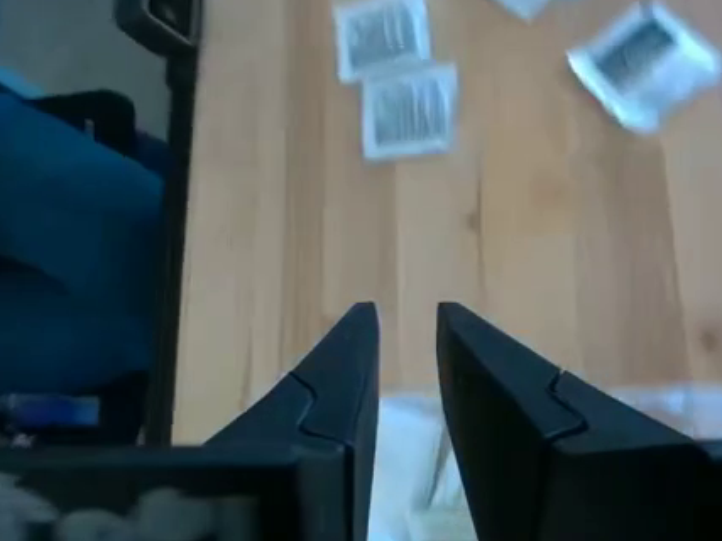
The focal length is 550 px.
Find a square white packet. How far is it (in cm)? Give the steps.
Location: (648, 63)
Edges: (600, 100), (690, 30)
Size in pixels = √((690 - 600)² + (100 - 30)²) = 114 px
Physical size ≈ 5.3 cm
Distance = focal length × physical size / size in pixels = 550 × 5.3 / 114 = 25.6 cm
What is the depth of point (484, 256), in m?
0.28
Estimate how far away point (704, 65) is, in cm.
26.2
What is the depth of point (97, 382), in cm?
65.4
